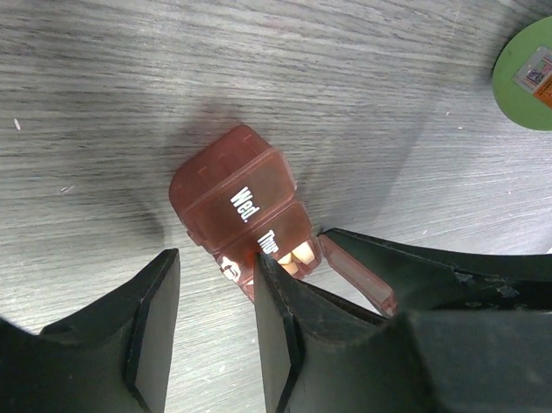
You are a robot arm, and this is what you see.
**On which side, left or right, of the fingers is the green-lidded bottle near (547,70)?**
Right.

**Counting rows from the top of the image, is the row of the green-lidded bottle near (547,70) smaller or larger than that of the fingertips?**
Smaller.

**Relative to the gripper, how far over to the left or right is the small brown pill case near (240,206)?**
1.0 cm to the right.

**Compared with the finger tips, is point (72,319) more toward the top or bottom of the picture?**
Bottom.

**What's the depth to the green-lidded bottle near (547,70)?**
16.8 cm.

